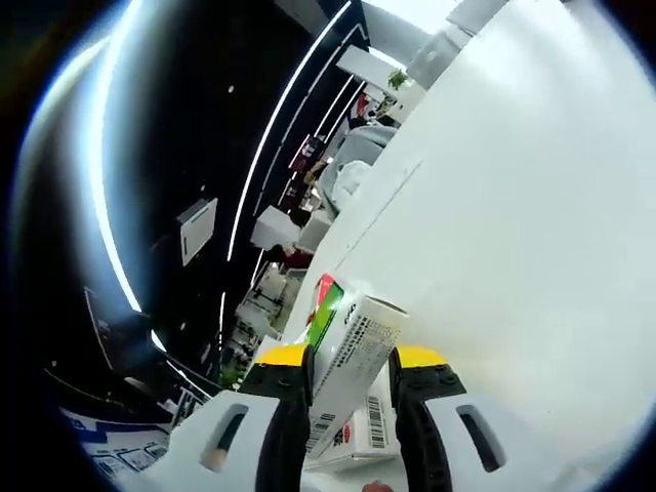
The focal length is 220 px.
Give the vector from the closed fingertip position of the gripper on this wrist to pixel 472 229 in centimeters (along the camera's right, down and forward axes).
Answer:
(8.1, -7.1, 1.9)

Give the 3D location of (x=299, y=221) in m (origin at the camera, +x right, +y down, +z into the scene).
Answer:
(-0.629, -0.344, 2.617)

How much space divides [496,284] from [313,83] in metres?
5.509

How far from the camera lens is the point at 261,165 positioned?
13.672 ft

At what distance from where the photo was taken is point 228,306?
14.669 feet

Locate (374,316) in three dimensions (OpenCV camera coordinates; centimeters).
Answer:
(1.1, 3.0, 9.3)

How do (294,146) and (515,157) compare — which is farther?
(294,146)

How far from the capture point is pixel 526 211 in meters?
0.101

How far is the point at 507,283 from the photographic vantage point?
96mm

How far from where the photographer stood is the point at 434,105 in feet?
1.487

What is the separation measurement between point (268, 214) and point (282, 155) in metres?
1.499

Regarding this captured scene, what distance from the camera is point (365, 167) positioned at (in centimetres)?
102.7

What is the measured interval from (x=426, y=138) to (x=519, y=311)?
0.384 metres

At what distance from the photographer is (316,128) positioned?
4820 millimetres

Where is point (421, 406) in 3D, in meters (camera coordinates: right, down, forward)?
(0.023, 0.051, 0.055)

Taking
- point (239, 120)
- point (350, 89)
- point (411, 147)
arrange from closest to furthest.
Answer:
point (411, 147)
point (239, 120)
point (350, 89)

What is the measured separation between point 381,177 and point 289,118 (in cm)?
467.0

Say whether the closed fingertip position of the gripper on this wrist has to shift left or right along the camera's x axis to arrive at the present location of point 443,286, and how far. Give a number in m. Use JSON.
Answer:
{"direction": "right", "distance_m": 0.056}

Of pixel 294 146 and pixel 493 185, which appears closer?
pixel 493 185

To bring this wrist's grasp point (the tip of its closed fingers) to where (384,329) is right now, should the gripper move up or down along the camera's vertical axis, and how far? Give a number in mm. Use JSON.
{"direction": "up", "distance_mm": 19}

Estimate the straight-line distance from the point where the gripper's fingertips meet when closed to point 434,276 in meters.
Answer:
0.074

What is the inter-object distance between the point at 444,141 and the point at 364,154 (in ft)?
2.908

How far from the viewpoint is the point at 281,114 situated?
3679 millimetres

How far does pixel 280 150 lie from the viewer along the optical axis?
4471 millimetres

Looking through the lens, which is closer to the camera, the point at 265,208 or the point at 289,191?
the point at 289,191

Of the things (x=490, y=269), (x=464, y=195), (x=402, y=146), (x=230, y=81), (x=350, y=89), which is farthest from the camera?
(x=350, y=89)

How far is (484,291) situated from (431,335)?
4.7 cm
